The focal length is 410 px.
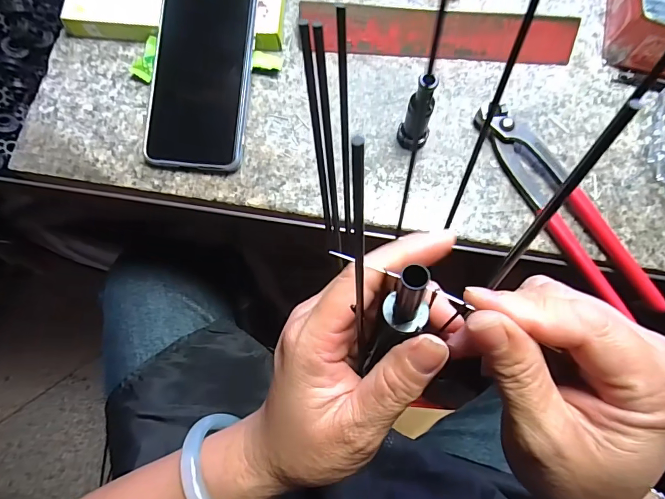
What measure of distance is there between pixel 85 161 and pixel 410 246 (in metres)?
0.29

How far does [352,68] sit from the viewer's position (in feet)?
1.13

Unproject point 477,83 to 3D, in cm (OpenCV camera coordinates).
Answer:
(12.4, -14.2, 34.3)

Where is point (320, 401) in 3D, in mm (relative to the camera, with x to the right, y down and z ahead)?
(-5, 63, 168)

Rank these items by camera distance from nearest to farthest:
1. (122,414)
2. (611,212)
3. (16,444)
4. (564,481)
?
(564,481) < (611,212) < (122,414) < (16,444)

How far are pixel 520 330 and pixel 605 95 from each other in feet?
1.00

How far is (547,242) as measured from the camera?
30.6cm

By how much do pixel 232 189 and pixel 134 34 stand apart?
165 millimetres

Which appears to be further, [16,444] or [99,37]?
[16,444]

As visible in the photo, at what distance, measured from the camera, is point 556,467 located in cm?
14.6

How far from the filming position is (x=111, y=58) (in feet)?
1.15

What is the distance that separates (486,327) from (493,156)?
220 mm

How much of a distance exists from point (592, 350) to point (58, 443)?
125.8 centimetres

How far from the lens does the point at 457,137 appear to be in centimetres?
32.9

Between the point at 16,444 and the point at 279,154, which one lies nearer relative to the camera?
the point at 279,154

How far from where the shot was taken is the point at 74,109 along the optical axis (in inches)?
13.30

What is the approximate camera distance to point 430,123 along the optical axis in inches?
13.09

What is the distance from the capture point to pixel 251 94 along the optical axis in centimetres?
34.0

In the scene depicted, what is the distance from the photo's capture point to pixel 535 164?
321 millimetres

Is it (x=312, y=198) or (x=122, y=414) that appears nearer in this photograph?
(x=312, y=198)

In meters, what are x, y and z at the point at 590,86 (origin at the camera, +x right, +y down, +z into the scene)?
(0.222, -0.140, 0.342)

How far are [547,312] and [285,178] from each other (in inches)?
8.91

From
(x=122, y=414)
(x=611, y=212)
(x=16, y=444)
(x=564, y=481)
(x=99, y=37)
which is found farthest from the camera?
(x=16, y=444)
